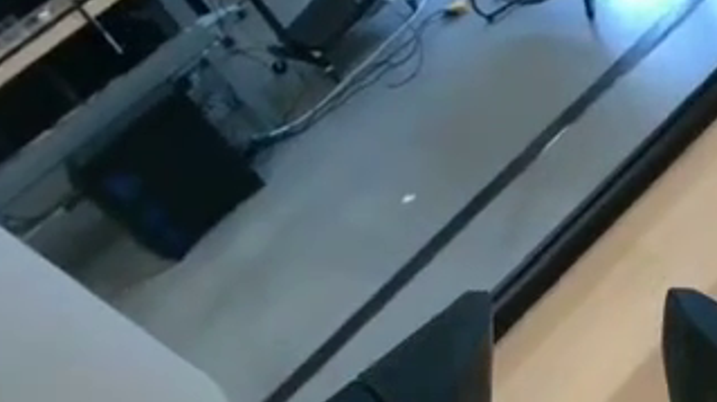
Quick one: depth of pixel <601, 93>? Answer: about 233 centimetres
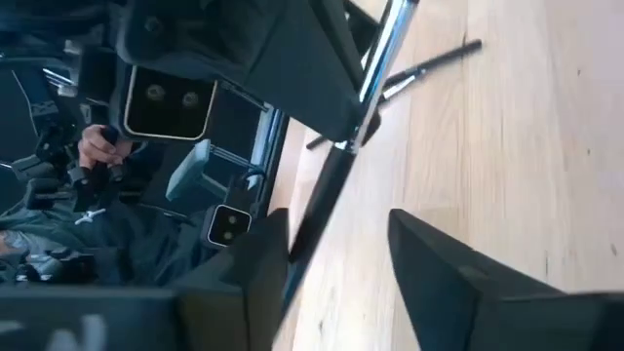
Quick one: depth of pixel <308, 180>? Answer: about 36 centimetres
